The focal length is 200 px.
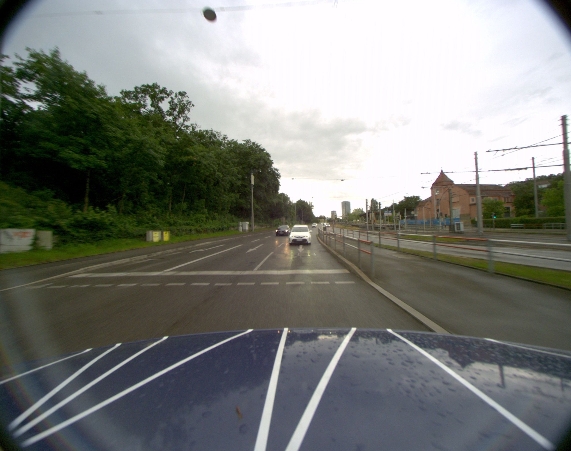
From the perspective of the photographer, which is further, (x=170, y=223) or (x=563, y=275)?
(x=170, y=223)

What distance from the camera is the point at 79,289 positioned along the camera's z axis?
5.95 m

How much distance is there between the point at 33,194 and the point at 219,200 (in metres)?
23.6

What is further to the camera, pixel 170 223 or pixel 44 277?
pixel 170 223

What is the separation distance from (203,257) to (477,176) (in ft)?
94.3

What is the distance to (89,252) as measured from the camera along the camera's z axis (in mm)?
11594

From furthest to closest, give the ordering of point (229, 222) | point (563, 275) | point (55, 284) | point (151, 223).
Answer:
point (229, 222) > point (151, 223) > point (55, 284) > point (563, 275)

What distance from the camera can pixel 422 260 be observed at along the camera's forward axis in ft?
27.9

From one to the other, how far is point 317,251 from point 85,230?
14971 mm

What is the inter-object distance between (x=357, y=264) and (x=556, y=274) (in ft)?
17.4

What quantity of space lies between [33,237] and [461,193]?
85278mm

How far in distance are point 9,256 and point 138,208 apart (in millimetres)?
10491

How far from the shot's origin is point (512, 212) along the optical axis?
47.7m

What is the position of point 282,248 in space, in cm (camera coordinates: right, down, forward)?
(-26, 150, 1442)

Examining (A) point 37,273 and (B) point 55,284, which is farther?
(A) point 37,273

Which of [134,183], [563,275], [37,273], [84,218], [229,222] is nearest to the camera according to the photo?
[563,275]

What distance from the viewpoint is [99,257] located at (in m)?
10.7

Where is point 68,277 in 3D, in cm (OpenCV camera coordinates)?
(-778, 176, 714)

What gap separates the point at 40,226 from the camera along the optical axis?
36.3ft

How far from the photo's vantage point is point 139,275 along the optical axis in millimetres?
7436

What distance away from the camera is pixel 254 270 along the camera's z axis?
766cm

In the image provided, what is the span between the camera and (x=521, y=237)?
2015cm

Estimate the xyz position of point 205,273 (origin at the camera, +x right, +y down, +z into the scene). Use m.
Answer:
(-3.00, 1.67, 7.40)
